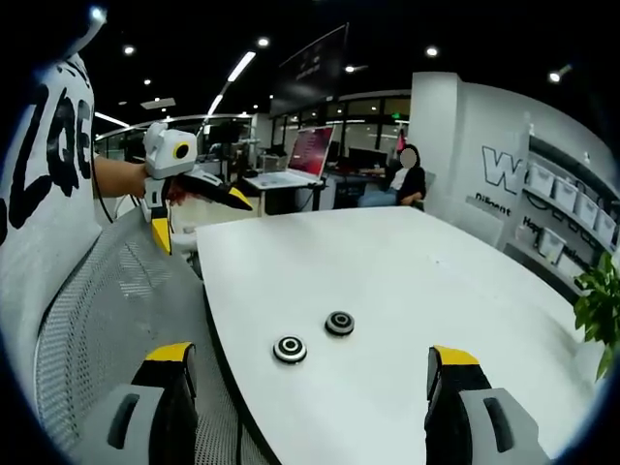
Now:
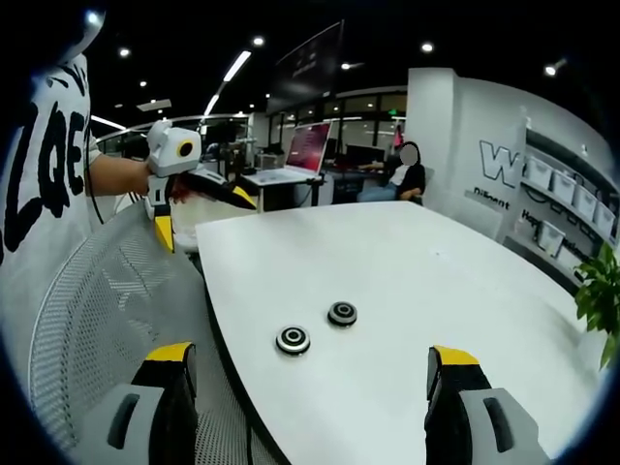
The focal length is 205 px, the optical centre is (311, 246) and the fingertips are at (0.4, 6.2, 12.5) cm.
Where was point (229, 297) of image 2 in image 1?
[228, 301]
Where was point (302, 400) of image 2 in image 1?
[298, 408]
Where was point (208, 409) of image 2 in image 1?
[206, 412]
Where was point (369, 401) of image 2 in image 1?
[364, 409]
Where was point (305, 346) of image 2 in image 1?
[302, 355]
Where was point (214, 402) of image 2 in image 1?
[212, 407]
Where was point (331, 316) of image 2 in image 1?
[329, 325]
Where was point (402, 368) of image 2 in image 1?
[398, 376]
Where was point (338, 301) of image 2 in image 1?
[335, 311]
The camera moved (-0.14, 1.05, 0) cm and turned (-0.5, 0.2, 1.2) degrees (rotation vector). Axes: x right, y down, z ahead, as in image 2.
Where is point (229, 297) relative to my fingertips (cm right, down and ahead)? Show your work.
Same point in image 1: (228, 301)
Lens distortion: small
Without the rotation = (228, 301) rotated by (0.5, -0.2, -1.2) degrees = (229, 301)
Shift in y = 301 - 297 = 4 px, too small to triangulate
Depth by eye ≈ 31.4 cm
Right of the camera ≈ -13.8 cm
Down from the camera ≈ 8.5 cm
From the fingertips = (right, down, depth) - fingertips = (-13.8, 8.5, 31.4) - (0.4, 6.2, 12.5) = (-14.2, 2.3, 18.9) cm
Between the fingers? no
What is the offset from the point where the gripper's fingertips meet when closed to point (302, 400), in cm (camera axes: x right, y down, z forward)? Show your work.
Same point in image 1: (298, 408)
Lens distortion: too large to triangulate
Depth by eye ≈ 18.0 cm
Right of the camera ≈ -1.0 cm
Down from the camera ≈ 17.0 cm
From the fingertips = (right, down, depth) - fingertips = (-1.0, 17.0, 18.0) - (0.4, 6.2, 12.5) = (-1.4, 10.8, 5.5) cm
Between the fingers? no
